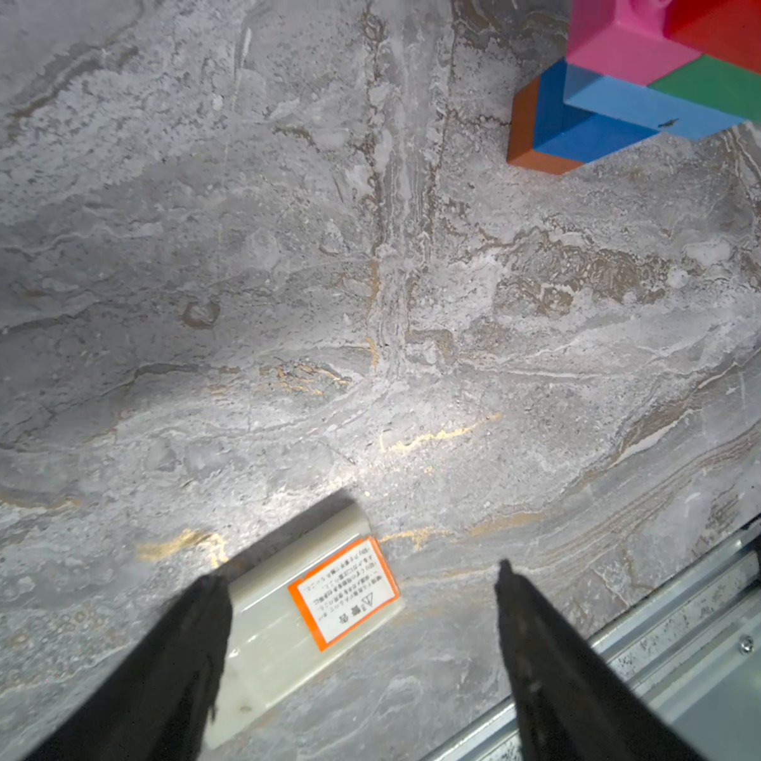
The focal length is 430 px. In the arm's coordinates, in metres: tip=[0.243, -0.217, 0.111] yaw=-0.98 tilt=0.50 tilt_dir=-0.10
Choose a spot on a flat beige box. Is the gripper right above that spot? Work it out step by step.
Flat beige box: at (273, 631)
Where the gripper would land: (290, 461)
Gap right in the picture ≈ -0.012 m
Gap up in the picture ≈ -0.062 m
Picture right, in the arm's axes = (cos(yaw), sin(yaw)) = (cos(-0.98), sin(-0.98)) = (0.557, -0.830)
Picture up, in the arm's axes = (-sin(yaw), cos(yaw)) = (0.830, 0.557)
Move = gap right × picture right + gap up × picture up = -0.012 × (0.557, -0.830) + (-0.062) × (0.830, 0.557) = (-0.058, -0.025) m
Goal = tip + move = (0.243, -0.217) + (-0.058, -0.025) = (0.185, -0.242) m
Distance to move = √((-0.058)² + (-0.025)²) = 0.063 m
Lined up (within 0.02 m)? 0.063 ≥ 0.02, so no
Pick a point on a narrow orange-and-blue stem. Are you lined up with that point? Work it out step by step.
Narrow orange-and-blue stem: at (574, 123)
Where the gripper would land: (290, 461)
Gap right in the picture ≈ 0.105 m
Gap up in the picture ≈ 0.130 m
Picture right, in the arm's axes = (cos(yaw), sin(yaw)) = (cos(-0.98), sin(-0.98)) = (0.557, -0.830)
Picture up, in the arm's axes = (-sin(yaw), cos(yaw)) = (0.830, 0.557)
Move = gap right × picture right + gap up × picture up = 0.105 × (0.557, -0.830) + 0.130 × (0.830, 0.557) = (0.166, -0.015) m
Goal = tip + move = (0.243, -0.217) + (0.166, -0.015) = (0.409, -0.232) m
Distance to move = √(0.166² + (-0.015)²) = 0.167 m
Lined up (within 0.02 m)? 0.167 ≥ 0.02, so no
